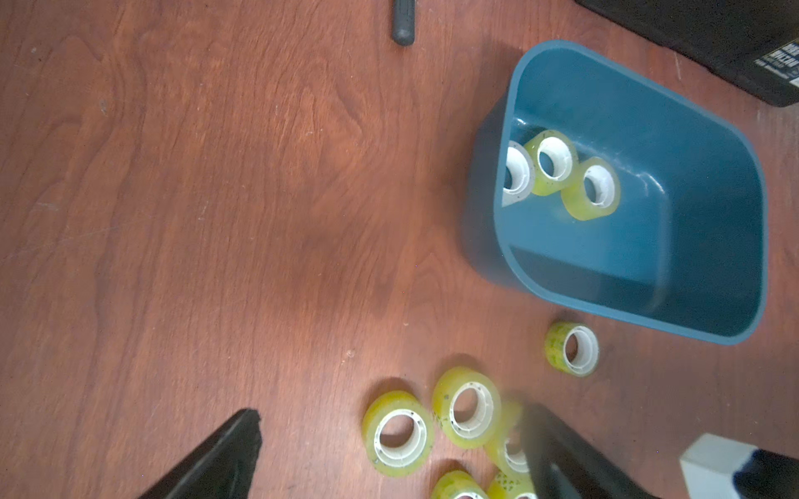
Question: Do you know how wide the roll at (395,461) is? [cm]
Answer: 5.0

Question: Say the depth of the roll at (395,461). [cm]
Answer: 18.8

